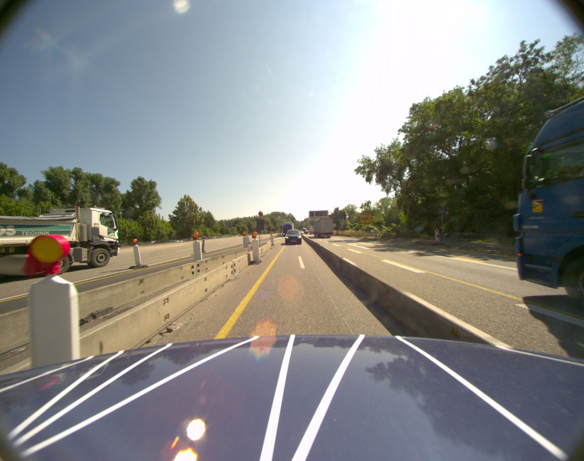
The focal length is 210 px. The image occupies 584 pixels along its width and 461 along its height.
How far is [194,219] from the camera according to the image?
177 feet

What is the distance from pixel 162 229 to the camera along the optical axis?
44098 millimetres

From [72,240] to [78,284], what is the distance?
350 cm

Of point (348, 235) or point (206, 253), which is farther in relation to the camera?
point (348, 235)

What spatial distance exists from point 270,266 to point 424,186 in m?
23.9

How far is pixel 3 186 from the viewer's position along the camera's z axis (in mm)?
58695

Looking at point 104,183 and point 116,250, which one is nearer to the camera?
point 116,250

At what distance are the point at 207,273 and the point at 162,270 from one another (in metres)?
3.94

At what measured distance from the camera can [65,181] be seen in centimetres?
5335

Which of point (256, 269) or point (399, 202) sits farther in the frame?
point (399, 202)

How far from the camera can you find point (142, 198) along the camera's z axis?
73295 mm

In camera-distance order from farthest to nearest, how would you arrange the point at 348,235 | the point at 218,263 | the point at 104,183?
the point at 104,183 > the point at 348,235 > the point at 218,263

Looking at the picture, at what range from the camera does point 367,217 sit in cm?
3838

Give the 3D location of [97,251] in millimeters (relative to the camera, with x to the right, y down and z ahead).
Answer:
(-10673, 1048, 11186)

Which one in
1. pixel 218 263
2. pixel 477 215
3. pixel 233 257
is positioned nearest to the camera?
pixel 218 263

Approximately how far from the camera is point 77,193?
184ft

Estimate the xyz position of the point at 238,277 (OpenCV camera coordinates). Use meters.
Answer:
(-2.01, 1.62, 7.49)

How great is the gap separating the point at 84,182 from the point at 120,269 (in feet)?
230

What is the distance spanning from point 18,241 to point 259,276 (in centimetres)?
972

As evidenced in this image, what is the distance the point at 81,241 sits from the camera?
10.5 m

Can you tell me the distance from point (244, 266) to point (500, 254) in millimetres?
12974

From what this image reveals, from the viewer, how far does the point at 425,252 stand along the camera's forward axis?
13318 mm

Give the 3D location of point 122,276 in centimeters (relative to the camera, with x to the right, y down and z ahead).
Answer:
(-770, 197, 926)
